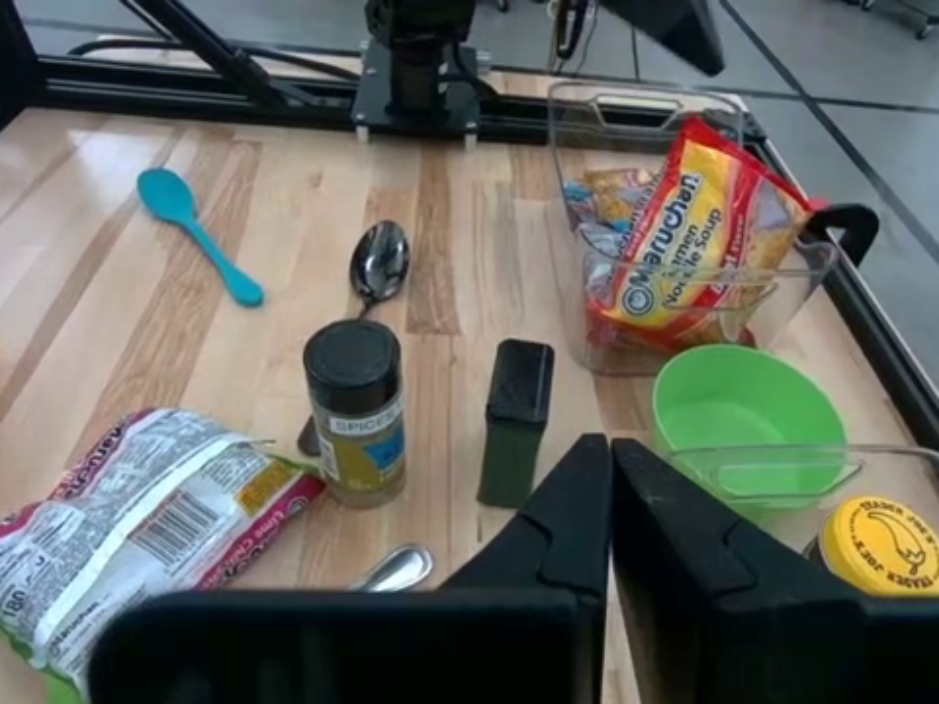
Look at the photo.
the ramen packet at [722, 216] grasp width (inches): 3.7
the yellow-lidded jar at [875, 546] range from camera (inches): 9.8
physical length of the ramen packet at [722, 216] (inches): 5.3
